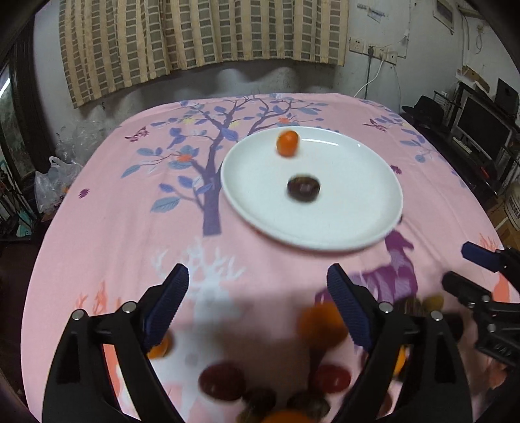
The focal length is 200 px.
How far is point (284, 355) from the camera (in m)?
0.144
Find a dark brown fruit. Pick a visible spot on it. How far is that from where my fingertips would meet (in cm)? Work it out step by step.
Where the fingertips would meet: at (257, 266), depth ≈ 13.1 cm
Dark brown fruit: at (303, 188), depth ≈ 24.2 cm
Ahead = object depth - fingertip depth = 24.2 - 13.1 = 11.1 cm
Right of the fingertips ≈ 5.8 cm
Down from the fingertips ≈ -6.6 cm
Total distance = √(ahead² + right² + down²) = √(11.1² + 5.8² + (-6.6)²) = 14.2 cm
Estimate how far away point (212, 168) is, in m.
0.310
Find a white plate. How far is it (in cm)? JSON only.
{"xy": [260, 201], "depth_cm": 25.6}
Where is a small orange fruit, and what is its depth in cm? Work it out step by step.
Pixel: (288, 143)
Edges: (276, 141), (298, 145)
Span in pixels = √((298 - 276)² + (145 - 141)²) = 22 px
True span ≈ 3.6 cm
Depth = focal length × true span / span in pixels = 200 × 3.6 / 22 = 32.7 cm
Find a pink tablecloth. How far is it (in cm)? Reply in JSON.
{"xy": [113, 228], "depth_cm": 23.0}
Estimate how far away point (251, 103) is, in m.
0.463
